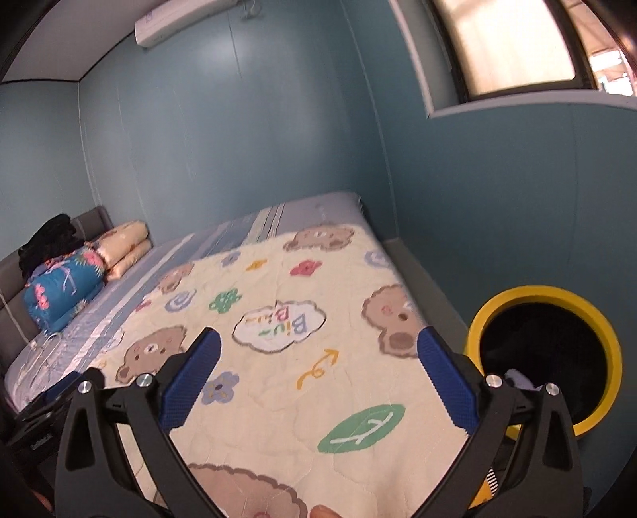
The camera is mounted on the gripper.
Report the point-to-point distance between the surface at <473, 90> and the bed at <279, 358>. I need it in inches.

42.9 inches

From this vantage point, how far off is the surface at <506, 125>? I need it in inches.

15.8 inches

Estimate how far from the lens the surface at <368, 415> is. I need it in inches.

9.5 inches

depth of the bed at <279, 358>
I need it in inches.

15.0 inches

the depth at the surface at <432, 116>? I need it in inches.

30.1 inches

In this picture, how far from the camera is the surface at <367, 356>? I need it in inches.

13.0 inches

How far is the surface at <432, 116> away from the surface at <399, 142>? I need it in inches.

19.5 inches

